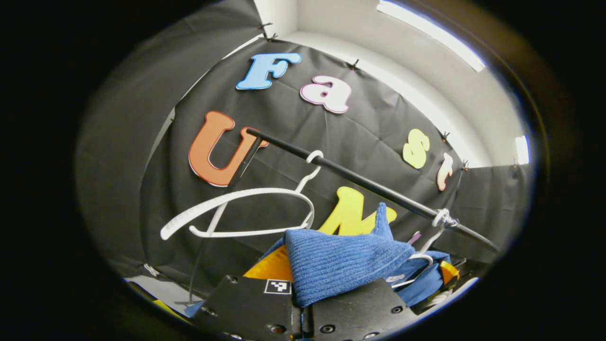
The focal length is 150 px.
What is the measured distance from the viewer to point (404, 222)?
1.802ft

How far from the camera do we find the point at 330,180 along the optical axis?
0.52 metres

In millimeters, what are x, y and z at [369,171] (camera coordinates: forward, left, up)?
(535, -257, 5)

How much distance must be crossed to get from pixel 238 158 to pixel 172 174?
31.0cm

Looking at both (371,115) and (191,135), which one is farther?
(371,115)

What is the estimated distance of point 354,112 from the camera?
1.809 ft

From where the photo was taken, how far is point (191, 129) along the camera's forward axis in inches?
17.92

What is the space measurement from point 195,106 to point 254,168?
15.74 inches

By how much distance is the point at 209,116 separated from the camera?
0.47m

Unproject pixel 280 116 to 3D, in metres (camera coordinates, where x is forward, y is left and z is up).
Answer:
(0.523, 0.077, 0.236)

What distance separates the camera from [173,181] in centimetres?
44.4

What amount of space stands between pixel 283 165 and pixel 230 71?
0.54 meters

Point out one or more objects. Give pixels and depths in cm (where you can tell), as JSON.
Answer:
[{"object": "rail", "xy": [360, 182], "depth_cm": 19.2}, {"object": "blue garment", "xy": [345, 265]}]

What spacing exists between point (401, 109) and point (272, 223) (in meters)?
0.82

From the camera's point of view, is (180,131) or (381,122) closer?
(180,131)

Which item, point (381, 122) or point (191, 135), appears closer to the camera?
point (191, 135)

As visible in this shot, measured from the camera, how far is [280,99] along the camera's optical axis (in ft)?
1.71

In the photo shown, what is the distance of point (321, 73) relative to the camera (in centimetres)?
55.3
